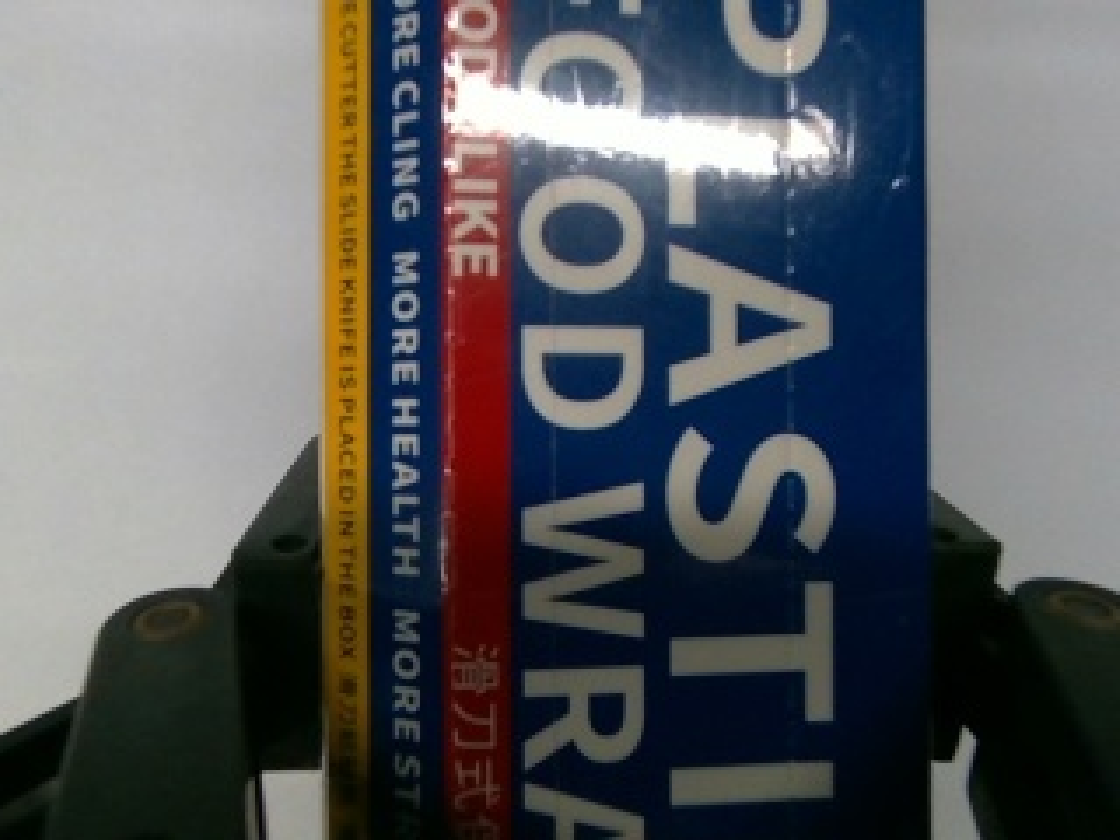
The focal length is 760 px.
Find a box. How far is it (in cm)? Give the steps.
Pixel: (652, 421)
Endpoints: (327, 420), (925, 420)
Size in the image = 925 - 327 = 598 px
Real size ≈ 4.6 cm
Distance from the camera = focal length * real size / size in the image = 760 * 4.6 / 598 = 5.8 cm
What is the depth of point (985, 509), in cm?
14.8
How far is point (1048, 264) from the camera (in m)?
0.149
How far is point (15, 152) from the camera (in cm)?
15.8
